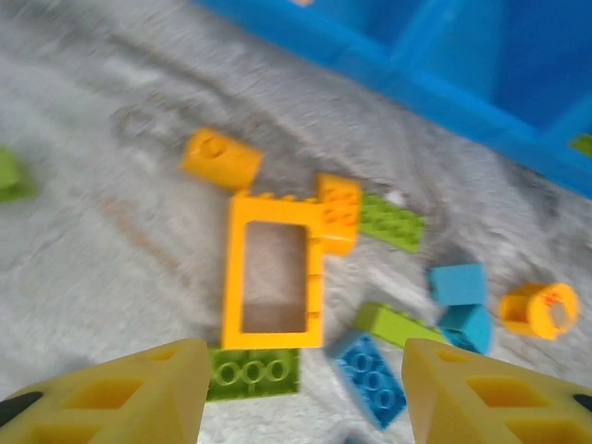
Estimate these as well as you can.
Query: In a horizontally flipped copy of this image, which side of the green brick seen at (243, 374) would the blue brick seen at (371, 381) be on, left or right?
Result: Left
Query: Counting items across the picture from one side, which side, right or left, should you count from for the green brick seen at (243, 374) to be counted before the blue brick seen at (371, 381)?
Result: Left
